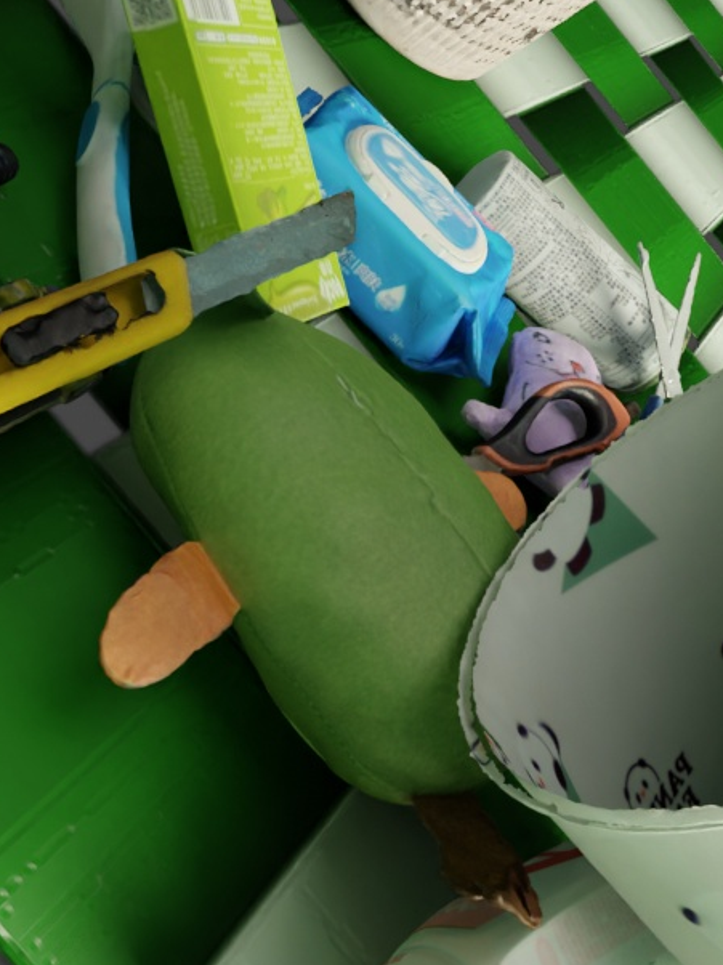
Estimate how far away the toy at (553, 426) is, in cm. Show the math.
Edges: (561, 333), (485, 440)
Physical span ≈ 6.4 cm
Span in pixels = √((561 − 485)² + (440 − 333)²) = 131 px
Focal length ≈ 1470 px
Distance from the camera = focal length × physical span ÷ span in pixels = 1470 × 6.4 ÷ 131 = 71.8 cm
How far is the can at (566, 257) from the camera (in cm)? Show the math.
Edges: (458, 183), (659, 356)
Physical span ≈ 14.5 cm
Span in pixels = √((659 − 458)² + (356 − 183)²) = 265 px
Distance from the camera = focal length × physical span ÷ span in pixels = 1470 × 14.5 ÷ 265 = 80.4 cm
